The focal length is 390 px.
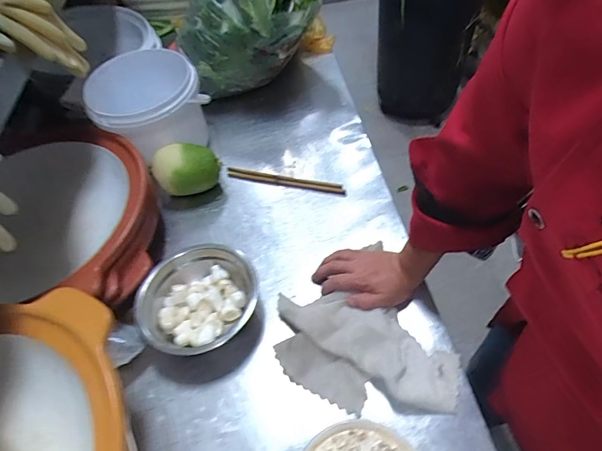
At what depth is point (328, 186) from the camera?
2.434 ft

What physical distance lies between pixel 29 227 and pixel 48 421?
349 millimetres

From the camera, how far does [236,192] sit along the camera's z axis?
75.3cm

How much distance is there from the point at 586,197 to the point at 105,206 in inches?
25.56

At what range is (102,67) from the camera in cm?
70.3

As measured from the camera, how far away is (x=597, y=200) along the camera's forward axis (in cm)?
20.8

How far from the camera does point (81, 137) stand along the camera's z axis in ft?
2.333

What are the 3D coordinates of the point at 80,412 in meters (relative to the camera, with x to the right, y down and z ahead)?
(-0.231, 0.197, 0.411)

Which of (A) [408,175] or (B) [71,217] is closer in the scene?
(B) [71,217]

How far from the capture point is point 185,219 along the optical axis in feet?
2.375

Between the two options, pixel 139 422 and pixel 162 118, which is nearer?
pixel 139 422

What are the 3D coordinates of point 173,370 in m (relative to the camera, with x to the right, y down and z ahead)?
(-0.178, 0.202, 0.546)

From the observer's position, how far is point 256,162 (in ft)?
2.600

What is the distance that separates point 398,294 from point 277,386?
0.208 metres

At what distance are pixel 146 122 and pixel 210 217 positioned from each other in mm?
197

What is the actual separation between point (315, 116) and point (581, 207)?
0.721 metres

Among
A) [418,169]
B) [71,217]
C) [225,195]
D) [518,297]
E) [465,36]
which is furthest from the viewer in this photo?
[465,36]

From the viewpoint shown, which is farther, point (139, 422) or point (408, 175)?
point (408, 175)

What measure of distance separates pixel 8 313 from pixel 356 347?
16.31 inches

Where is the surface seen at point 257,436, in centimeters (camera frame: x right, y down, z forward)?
(-5.4, 26.4, 49.0)

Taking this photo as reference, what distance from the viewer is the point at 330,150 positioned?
2.615ft

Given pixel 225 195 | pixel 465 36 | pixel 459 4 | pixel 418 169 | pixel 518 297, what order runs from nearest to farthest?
pixel 518 297 → pixel 418 169 → pixel 225 195 → pixel 459 4 → pixel 465 36

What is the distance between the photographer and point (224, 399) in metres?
0.524
